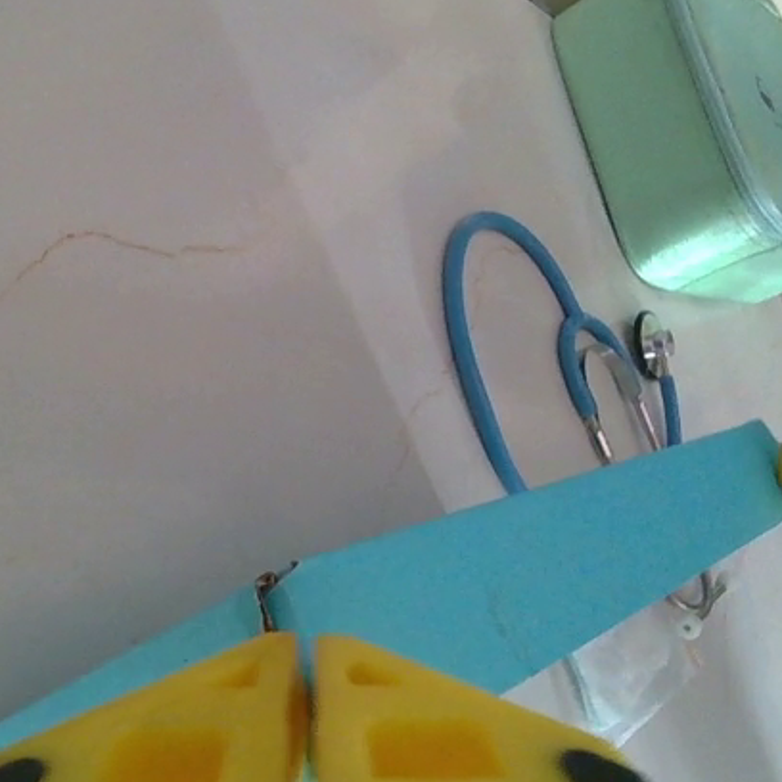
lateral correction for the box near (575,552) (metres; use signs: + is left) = -0.058
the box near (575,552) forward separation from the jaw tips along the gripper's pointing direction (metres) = 0.059
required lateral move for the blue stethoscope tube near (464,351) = right
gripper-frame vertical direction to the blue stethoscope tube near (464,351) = down
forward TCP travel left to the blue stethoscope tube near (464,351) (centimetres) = 25.6
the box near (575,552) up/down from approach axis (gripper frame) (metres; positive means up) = -0.025
